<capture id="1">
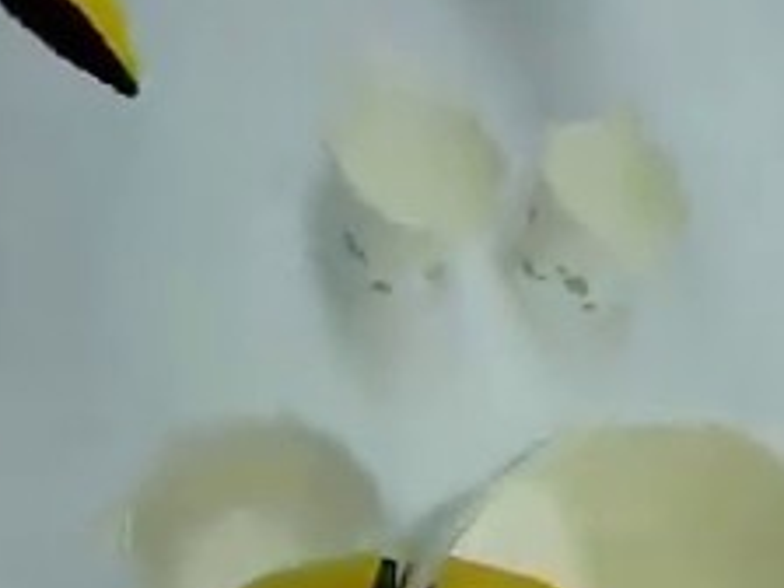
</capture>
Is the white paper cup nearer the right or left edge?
Right.
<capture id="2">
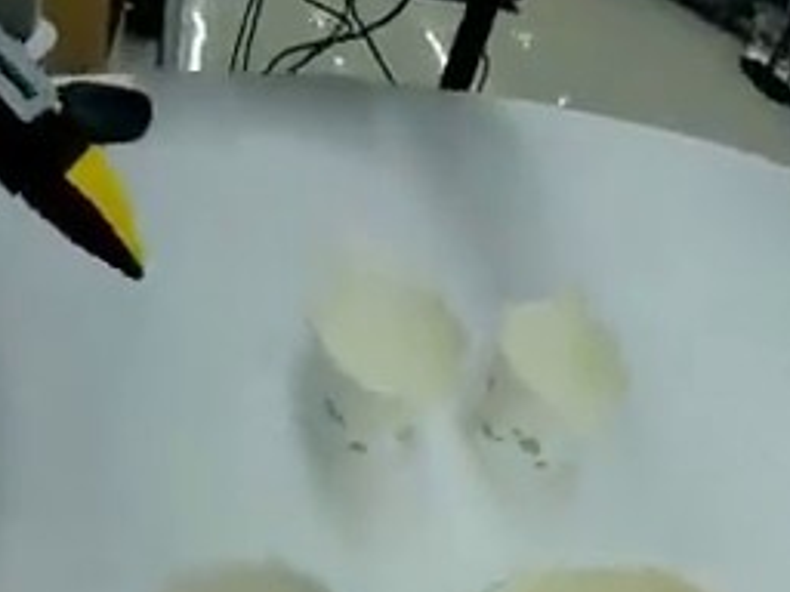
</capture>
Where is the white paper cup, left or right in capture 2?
Right.
